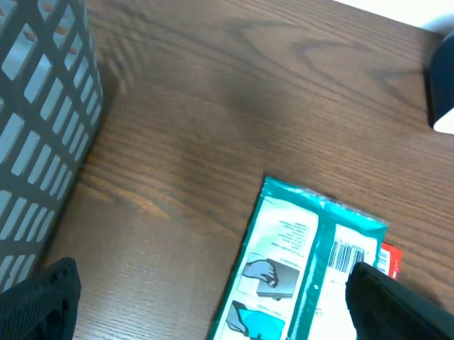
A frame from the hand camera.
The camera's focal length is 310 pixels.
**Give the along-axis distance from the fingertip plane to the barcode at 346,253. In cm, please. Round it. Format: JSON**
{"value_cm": 17}

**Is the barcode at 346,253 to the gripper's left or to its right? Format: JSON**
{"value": "right"}

